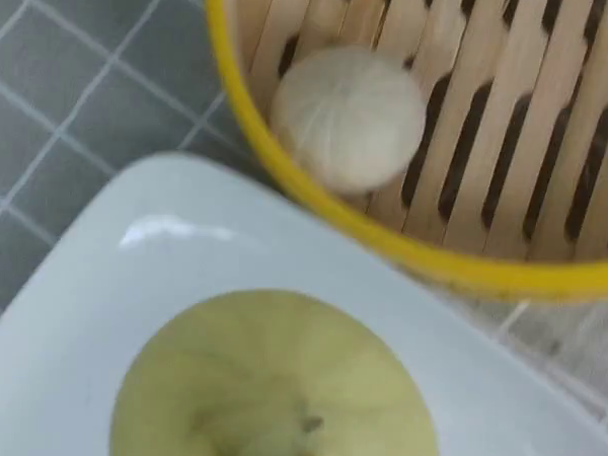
Where along the depth axis is the surface at column 19, row 384, counting from the camera? Tell me briefly.
Approximately 36.5cm.
Quick one: the surface at column 60, row 212 nearer the lens than the surface at column 591, row 318?
Nope.
Identify whichever of the surface at column 188, row 15 and the surface at column 361, row 91 lies farther from the camera. Answer in a sentence.
That would be the surface at column 188, row 15.
At what distance from the camera does the surface at column 474, row 121 appear? Tell me briefly.
Roughly 34.1cm.
quick q: the surface at column 221, row 278 under 90cm from the cam?
Yep.
What's the 3D distance the surface at column 19, row 384 to the surface at column 591, row 318? Answer in a sentence.
I get 22.3cm.
